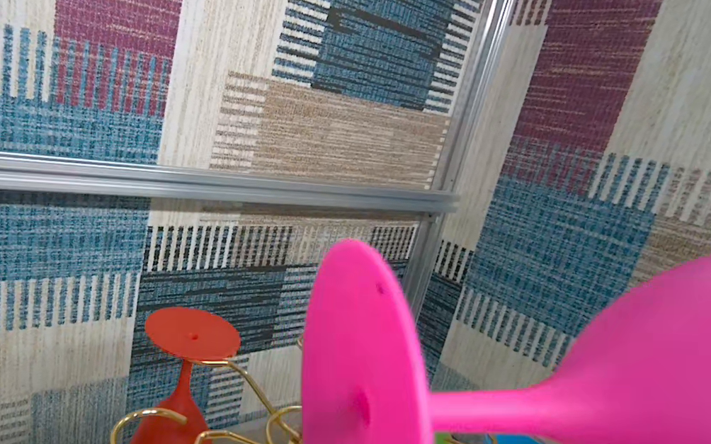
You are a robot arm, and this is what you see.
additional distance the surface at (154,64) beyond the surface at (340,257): 37.8 cm.
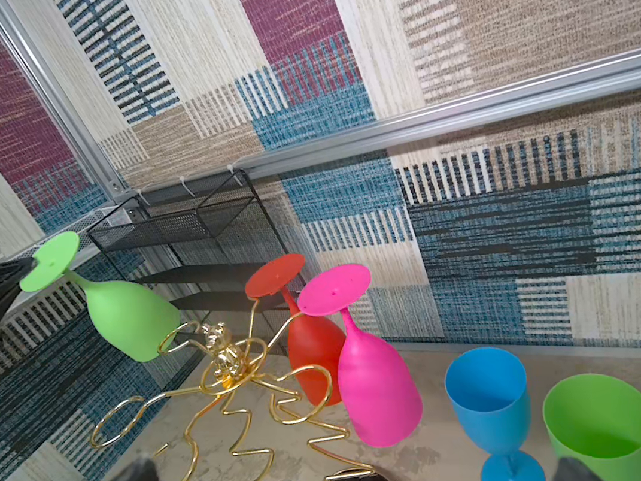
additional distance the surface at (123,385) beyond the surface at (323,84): 33.6 cm.
